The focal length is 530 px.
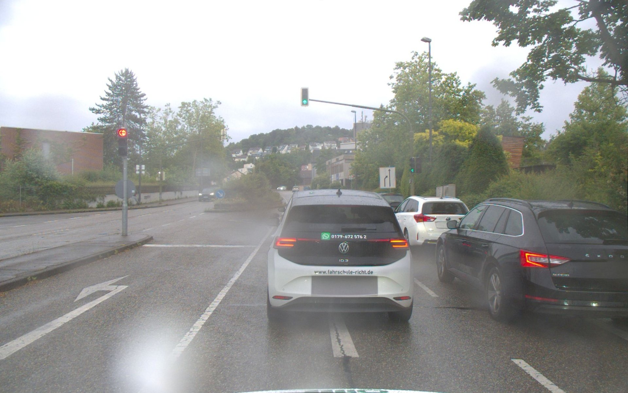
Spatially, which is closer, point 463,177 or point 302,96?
point 463,177

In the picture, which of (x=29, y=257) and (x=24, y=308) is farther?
(x=29, y=257)

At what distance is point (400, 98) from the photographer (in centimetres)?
5344

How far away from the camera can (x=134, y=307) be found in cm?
697

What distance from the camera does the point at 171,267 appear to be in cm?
1091

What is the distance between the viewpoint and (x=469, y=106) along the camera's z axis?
5624 cm

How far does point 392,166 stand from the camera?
4105cm

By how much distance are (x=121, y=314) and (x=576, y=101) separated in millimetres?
50037

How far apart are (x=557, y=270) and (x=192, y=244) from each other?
11340 millimetres

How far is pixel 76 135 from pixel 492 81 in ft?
242

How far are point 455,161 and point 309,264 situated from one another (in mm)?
24386

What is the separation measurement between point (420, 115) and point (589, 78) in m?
44.9

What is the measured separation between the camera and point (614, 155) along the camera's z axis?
1159 centimetres

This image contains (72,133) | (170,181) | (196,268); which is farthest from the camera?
(72,133)

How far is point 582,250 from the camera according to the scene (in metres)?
5.68

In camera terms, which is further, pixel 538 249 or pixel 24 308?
pixel 24 308

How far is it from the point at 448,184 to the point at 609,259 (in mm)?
21945

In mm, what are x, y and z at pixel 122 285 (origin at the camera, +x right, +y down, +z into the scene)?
(-3253, 1448, 8726)

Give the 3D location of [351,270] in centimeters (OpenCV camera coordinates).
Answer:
(36, 80, 579)

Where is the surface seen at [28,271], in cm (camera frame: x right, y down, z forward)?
(-507, 129, 921)

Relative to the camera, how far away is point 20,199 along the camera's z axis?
39185mm

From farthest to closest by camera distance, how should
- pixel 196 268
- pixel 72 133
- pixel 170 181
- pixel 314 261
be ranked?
pixel 72 133
pixel 170 181
pixel 196 268
pixel 314 261

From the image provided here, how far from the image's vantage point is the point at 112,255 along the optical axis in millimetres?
12403
